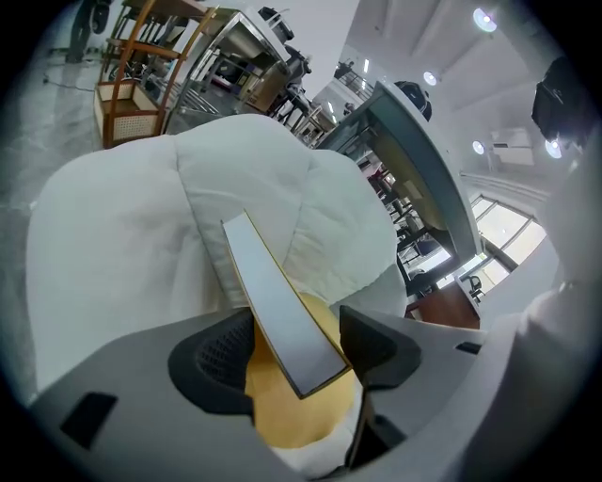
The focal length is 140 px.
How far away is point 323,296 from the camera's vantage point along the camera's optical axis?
0.42m

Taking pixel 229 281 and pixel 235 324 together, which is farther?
pixel 229 281

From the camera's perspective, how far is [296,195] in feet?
0.87

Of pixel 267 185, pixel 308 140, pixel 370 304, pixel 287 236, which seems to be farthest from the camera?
pixel 308 140

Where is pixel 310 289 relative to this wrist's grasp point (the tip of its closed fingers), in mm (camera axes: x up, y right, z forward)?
(-103, 23, 286)

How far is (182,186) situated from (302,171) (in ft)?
0.68

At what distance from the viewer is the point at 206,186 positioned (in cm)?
13.7

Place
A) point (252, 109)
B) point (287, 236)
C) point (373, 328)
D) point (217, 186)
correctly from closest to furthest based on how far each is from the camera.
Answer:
point (373, 328), point (217, 186), point (287, 236), point (252, 109)

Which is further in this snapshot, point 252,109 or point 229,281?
point 252,109

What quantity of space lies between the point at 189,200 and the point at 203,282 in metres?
0.09

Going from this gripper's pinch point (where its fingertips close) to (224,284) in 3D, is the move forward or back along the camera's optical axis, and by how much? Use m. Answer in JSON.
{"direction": "forward", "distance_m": 0.082}

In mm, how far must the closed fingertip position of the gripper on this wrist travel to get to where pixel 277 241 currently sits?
167

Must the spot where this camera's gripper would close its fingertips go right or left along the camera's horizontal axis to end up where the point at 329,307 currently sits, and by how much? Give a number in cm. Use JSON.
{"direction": "right", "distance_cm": 9.0}

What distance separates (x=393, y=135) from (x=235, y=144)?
41.8 centimetres

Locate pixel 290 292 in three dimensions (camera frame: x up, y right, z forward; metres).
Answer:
(-0.035, -0.006, 0.085)

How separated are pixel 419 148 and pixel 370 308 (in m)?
0.53

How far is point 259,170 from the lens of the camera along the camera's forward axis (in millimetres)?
179

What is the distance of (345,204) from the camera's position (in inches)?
13.02

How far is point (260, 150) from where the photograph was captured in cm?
17.8

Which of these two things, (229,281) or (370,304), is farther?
(370,304)

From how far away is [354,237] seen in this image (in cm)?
37.2

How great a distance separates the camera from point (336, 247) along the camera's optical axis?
1.166ft

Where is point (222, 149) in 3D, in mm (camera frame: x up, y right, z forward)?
(104, -93, 142)

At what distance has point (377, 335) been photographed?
51mm

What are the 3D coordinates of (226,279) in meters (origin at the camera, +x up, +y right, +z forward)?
(-0.064, -0.109, 0.190)

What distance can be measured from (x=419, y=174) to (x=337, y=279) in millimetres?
407

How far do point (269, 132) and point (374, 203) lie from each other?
35.6 cm
